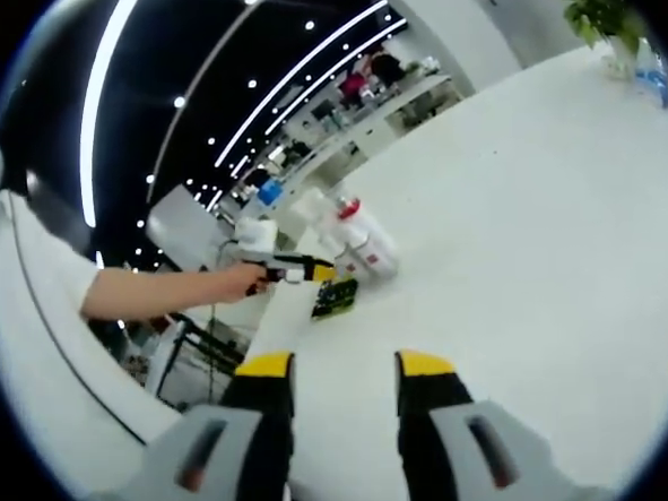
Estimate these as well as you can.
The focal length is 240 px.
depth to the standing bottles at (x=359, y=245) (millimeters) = 350
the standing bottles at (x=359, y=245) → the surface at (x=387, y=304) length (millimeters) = 97
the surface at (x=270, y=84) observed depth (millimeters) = 3872
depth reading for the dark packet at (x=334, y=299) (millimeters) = 451
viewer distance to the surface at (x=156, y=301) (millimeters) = 322
